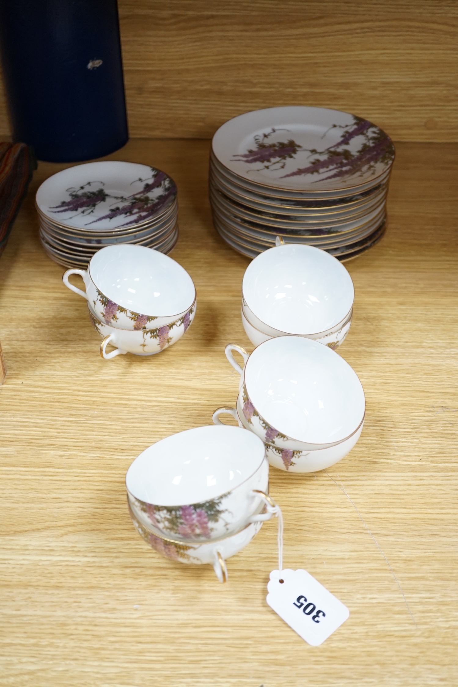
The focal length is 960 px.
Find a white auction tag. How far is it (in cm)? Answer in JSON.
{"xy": [305, 605], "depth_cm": 62.7}
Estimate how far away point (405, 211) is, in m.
0.977
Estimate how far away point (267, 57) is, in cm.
103.1
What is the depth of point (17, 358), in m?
0.800
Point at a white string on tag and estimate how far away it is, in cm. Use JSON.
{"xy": [278, 515], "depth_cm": 63.2}
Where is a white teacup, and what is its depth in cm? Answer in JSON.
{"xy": [294, 454], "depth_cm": 67.4}
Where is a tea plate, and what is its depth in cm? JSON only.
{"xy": [303, 149], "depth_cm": 95.2}
